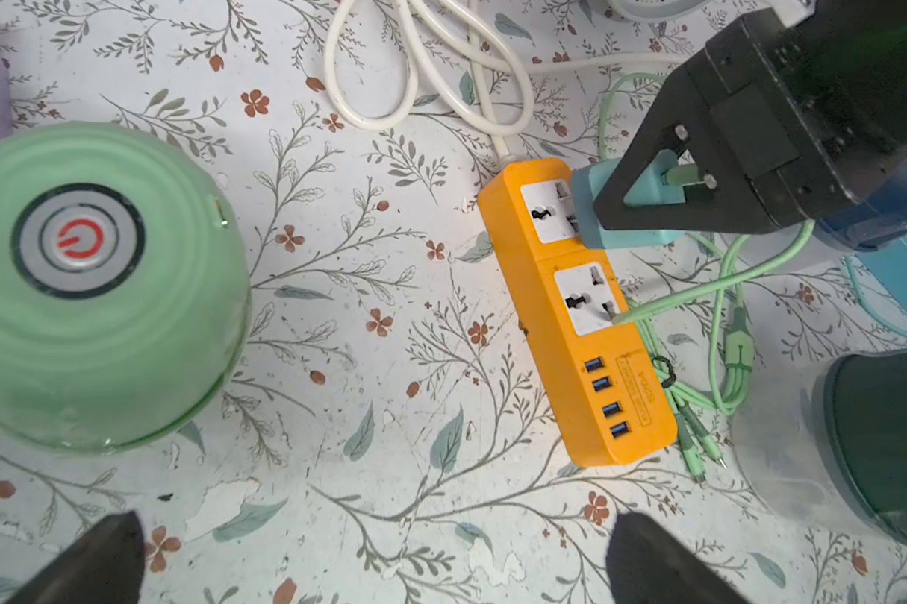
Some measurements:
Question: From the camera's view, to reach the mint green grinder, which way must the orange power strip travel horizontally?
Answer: Left.

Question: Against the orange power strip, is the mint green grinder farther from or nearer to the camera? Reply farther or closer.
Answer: Closer.

